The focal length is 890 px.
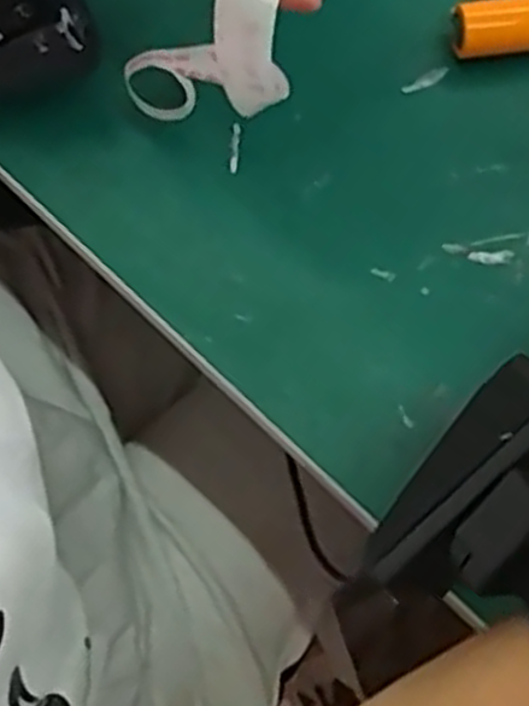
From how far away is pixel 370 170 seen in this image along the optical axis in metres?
0.35

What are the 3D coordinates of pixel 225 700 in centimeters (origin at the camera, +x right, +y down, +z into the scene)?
(-2.0, 18.1, 48.8)

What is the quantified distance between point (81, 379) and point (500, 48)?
0.911 feet

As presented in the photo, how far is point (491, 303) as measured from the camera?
1.111 ft

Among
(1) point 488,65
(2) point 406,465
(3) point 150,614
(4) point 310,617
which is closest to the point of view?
(2) point 406,465

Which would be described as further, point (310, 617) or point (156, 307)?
point (310, 617)

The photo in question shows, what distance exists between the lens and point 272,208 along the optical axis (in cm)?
34.9

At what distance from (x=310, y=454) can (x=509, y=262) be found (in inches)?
4.16

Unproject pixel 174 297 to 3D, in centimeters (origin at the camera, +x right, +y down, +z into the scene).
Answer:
(-3.4, -2.2, 33.8)

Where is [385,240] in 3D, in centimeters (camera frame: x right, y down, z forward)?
(4.7, -4.4, 34.5)

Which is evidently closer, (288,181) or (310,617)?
(288,181)

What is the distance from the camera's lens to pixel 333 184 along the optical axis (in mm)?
351

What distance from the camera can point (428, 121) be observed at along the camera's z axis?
0.36 m

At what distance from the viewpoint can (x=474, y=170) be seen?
0.35 m

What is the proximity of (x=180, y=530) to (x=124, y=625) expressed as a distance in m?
0.06

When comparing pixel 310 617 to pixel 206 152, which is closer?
pixel 206 152

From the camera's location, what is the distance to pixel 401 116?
359 millimetres

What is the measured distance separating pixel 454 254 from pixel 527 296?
31 mm

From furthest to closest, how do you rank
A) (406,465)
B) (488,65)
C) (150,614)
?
(150,614) > (488,65) > (406,465)

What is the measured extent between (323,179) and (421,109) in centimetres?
5.1

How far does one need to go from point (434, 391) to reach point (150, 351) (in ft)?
0.81

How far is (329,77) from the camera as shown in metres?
0.36

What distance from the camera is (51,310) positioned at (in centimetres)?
51.1
